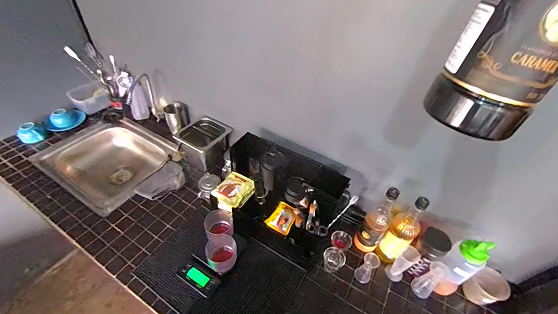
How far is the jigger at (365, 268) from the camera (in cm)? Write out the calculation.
Endpoints: (376, 254), (358, 281)
True size ≈ 9.5 cm
Size in the image = √((376 - 358)² + (281 - 254)²) = 32 px
Focal length ≈ 260 px
Distance from the camera = focal length × true size / size in the image = 260 × 9.5 / 32 = 77.2 cm
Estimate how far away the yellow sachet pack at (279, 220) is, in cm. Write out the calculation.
Endpoints: (289, 205), (274, 230)
True size ≈ 9.3 cm
Size in the image = √((289 - 274)² + (230 - 205)²) = 29 px
Distance from the camera = focal length × true size / size in the image = 260 × 9.3 / 29 = 83.4 cm
